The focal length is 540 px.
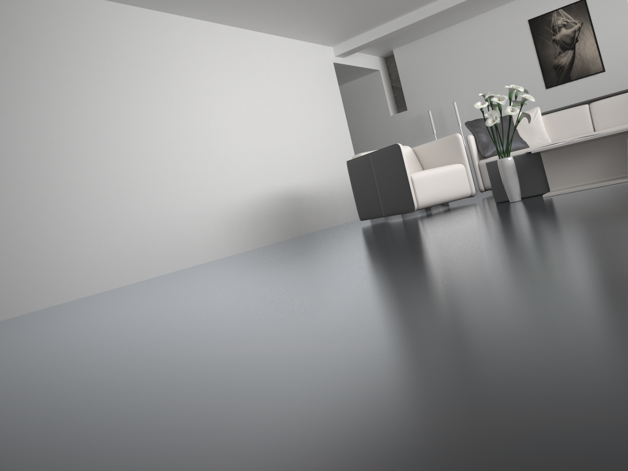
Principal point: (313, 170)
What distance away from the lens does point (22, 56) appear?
411cm

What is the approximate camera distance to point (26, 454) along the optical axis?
2.56 feet

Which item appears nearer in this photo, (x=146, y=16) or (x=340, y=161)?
(x=146, y=16)

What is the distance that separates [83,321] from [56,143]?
2.22m

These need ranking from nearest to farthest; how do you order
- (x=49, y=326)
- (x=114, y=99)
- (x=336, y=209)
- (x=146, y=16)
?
(x=49, y=326)
(x=114, y=99)
(x=146, y=16)
(x=336, y=209)

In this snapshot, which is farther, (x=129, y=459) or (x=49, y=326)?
(x=49, y=326)

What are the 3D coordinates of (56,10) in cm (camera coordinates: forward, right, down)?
(443, -211, -131)

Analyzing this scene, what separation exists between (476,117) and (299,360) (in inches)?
298

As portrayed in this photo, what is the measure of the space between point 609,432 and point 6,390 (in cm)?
129

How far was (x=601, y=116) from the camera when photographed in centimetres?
545

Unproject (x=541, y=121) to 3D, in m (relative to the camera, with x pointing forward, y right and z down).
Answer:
(5.75, 2.42, -0.52)

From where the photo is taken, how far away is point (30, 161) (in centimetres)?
398

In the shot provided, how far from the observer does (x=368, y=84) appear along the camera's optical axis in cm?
904

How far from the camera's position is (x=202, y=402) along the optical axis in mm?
837

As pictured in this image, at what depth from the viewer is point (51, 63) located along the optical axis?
4293 mm

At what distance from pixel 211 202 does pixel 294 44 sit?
2.75m

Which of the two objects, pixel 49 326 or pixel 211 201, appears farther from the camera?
pixel 211 201

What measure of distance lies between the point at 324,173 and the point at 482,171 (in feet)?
7.01

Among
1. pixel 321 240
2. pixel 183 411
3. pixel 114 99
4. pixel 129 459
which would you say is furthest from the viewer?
pixel 114 99

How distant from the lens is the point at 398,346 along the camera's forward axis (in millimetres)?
897

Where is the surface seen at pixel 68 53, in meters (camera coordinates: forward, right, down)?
(4.43, -2.01, -0.96)

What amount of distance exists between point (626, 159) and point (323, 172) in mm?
3940

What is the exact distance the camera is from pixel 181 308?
2069 mm
